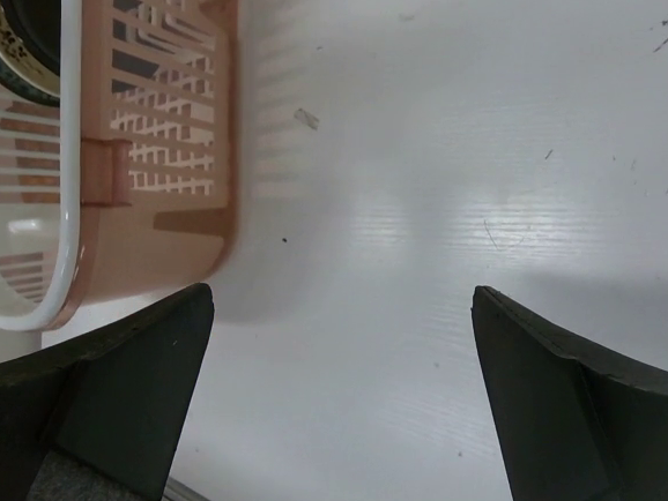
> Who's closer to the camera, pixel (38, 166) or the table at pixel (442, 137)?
table at pixel (442, 137)
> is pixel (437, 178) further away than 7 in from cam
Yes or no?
yes
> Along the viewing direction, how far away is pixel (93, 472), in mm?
87
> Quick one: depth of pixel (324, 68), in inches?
14.8
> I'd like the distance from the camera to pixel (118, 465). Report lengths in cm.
9.6
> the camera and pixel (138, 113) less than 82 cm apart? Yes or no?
yes
